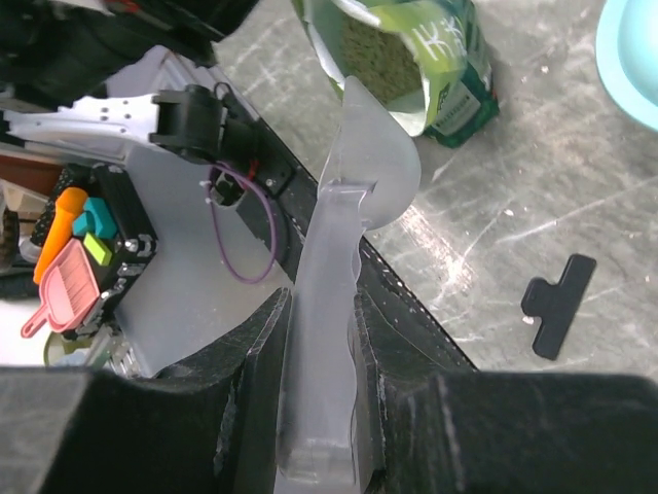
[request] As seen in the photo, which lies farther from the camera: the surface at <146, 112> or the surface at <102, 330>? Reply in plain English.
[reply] Of the two, the surface at <146, 112> and the surface at <102, 330>, the farther is the surface at <102, 330>.
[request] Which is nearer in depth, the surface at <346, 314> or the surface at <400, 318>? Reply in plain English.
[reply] Between the surface at <346, 314> and the surface at <400, 318>, the one closer to the camera is the surface at <346, 314>.
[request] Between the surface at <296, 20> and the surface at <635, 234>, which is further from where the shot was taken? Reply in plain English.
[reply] Depth comparison of the surface at <635, 234> and the surface at <296, 20>: the farther is the surface at <296, 20>.
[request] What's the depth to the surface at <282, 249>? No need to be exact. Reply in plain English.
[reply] The photo places the surface at <282, 249> at a depth of 22in.
